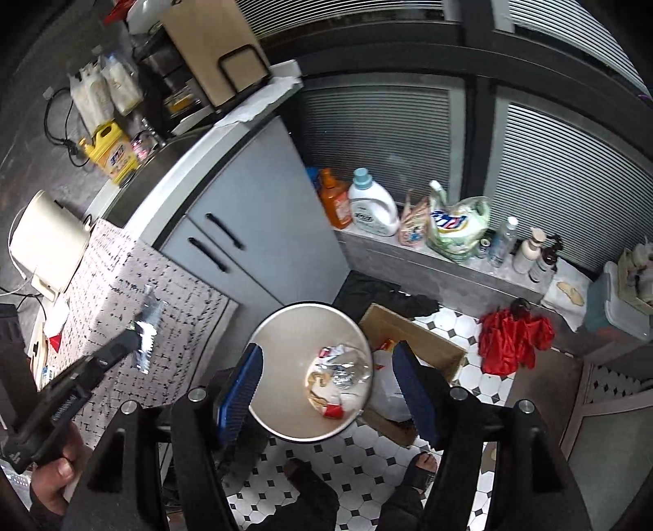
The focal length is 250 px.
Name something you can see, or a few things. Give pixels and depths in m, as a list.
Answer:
- grey cabinet [261, 212]: 0.589 m
- round metal trash bin [277, 347]: 0.495 m
- cardboard box [424, 347]: 0.703 m

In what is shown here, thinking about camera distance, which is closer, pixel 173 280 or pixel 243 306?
pixel 173 280

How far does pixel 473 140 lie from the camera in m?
0.46

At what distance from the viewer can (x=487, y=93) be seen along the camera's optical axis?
1.060 feet

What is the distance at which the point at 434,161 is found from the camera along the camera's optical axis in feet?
1.94

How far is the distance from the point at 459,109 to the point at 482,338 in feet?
2.74

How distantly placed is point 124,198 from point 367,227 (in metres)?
0.83

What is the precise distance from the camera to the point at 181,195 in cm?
38.5

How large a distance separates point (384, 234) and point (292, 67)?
1.988 ft

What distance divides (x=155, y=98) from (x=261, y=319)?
0.83 meters

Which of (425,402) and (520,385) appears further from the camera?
(520,385)

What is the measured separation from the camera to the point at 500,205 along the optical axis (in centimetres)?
57.2

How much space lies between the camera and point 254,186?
0.54 metres

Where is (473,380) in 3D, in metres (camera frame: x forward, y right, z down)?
(0.846, 0.603, 0.411)

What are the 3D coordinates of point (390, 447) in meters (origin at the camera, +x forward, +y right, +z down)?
(0.833, 0.262, 0.680)

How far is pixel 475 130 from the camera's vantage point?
0.43 meters

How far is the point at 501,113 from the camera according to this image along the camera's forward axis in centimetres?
35.4

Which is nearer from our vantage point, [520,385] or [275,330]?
[275,330]
